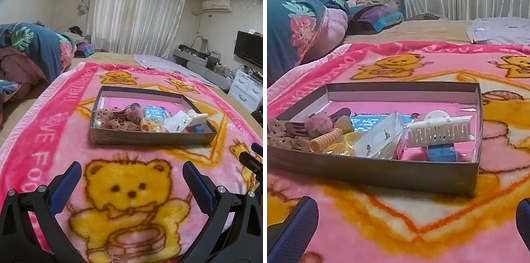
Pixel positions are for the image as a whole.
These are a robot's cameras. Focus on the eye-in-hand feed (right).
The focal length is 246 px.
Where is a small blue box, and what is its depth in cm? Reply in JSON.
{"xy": [441, 153], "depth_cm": 25.0}
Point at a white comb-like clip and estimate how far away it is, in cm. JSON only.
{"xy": [441, 132], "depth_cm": 25.6}
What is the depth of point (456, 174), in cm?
22.1
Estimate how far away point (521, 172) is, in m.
0.255
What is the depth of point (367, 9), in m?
1.364
